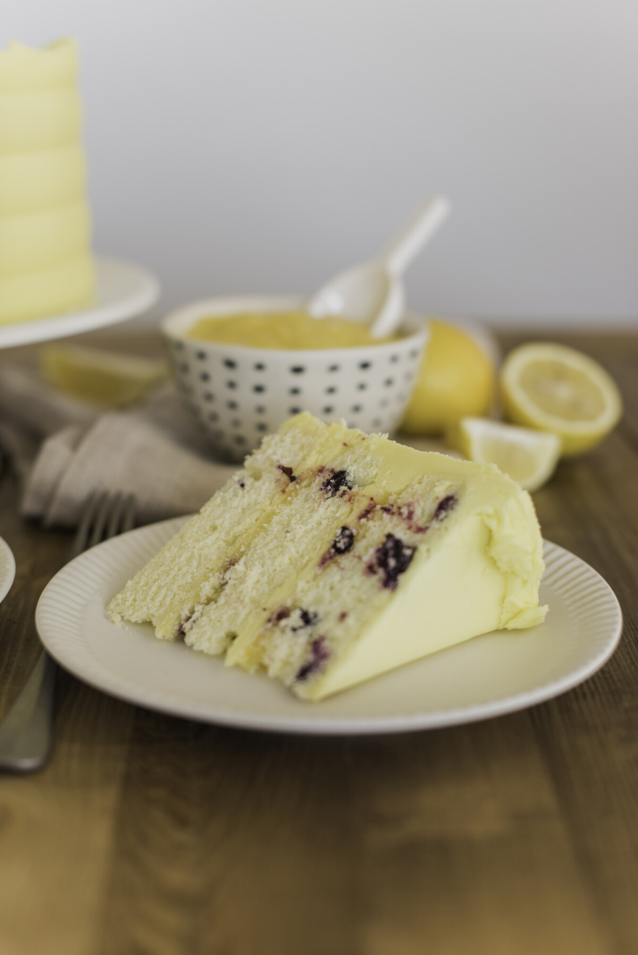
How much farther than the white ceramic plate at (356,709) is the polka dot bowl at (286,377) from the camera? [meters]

0.175 metres

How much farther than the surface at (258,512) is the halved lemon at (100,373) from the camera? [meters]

0.253 metres

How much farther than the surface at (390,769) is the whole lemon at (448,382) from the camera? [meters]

0.244 metres

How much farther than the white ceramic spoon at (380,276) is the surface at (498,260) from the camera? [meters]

0.262 metres

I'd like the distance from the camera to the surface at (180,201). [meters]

0.897 metres

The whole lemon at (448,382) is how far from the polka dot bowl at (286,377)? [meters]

0.109 metres

